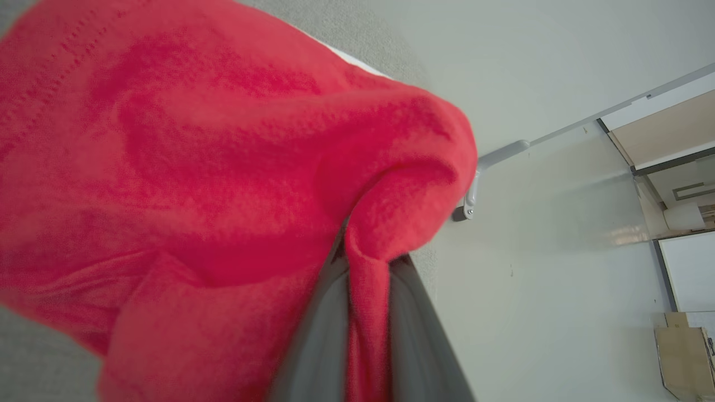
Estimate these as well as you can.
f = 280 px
The real-world distance between the spot at (511, 24) and the spot at (522, 32) is approximately one inch.
In this photo, of the spot at (328, 22) and the spot at (575, 49), the more distant one is the spot at (575, 49).
The camera sees the spot at (511, 24) at a depth of twenty inches.
The image puts the spot at (522, 32) at a depth of twenty inches.
